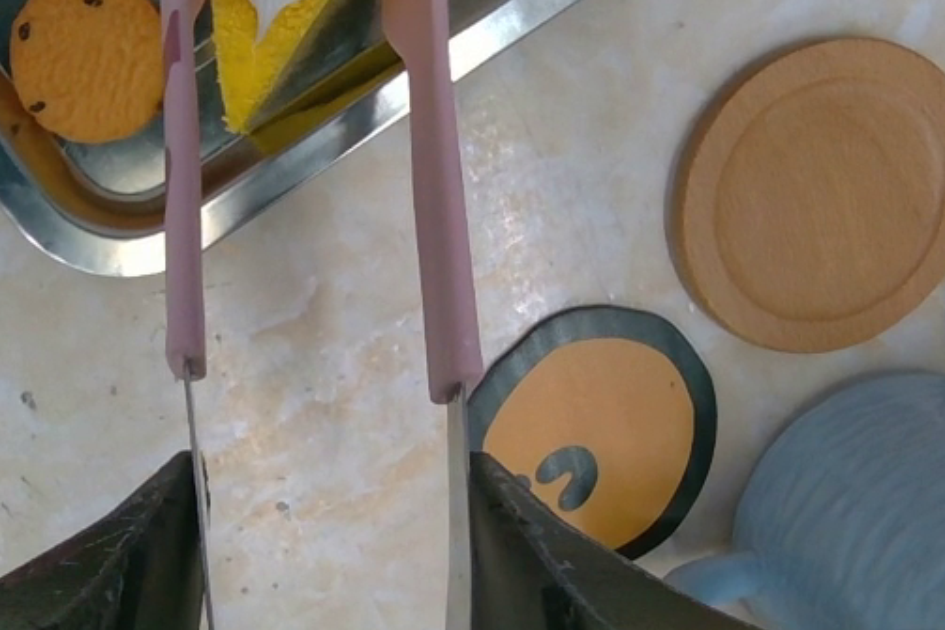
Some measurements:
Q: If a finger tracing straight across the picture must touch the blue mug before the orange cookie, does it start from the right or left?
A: right
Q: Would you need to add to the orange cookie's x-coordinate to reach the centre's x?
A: yes
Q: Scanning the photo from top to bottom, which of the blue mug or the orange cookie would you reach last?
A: the blue mug
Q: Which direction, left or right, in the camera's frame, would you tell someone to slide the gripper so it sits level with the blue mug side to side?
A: right
